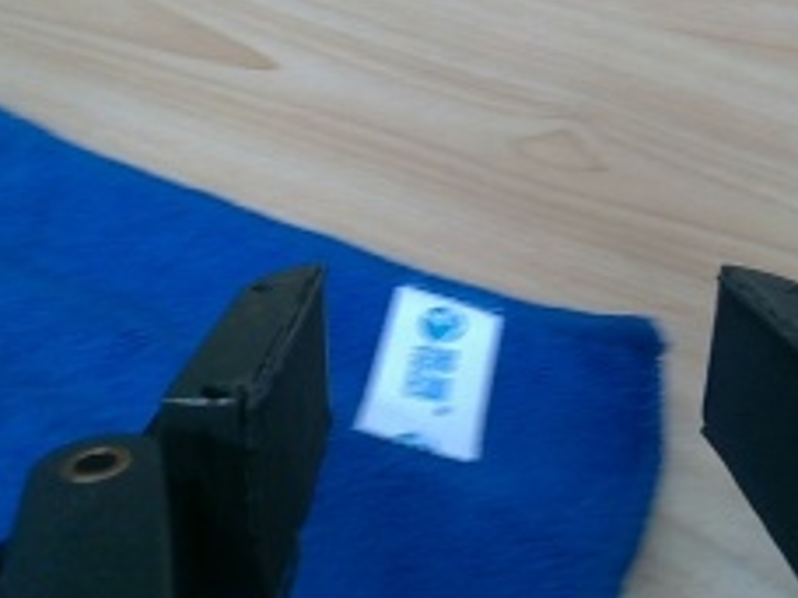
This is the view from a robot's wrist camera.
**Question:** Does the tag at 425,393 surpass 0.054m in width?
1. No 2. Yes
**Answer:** 1

